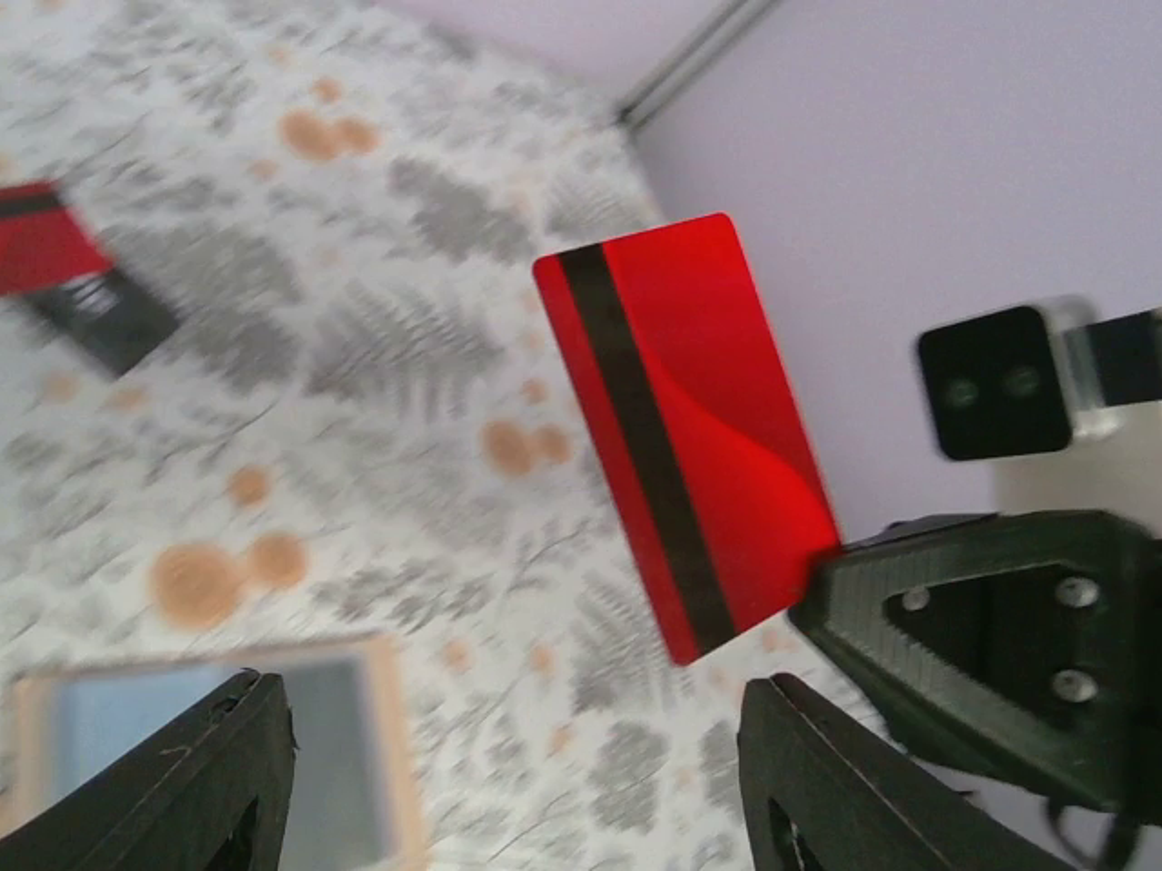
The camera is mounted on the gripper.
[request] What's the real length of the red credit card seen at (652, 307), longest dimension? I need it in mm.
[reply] 84
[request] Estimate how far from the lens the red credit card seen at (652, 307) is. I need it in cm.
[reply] 16.2
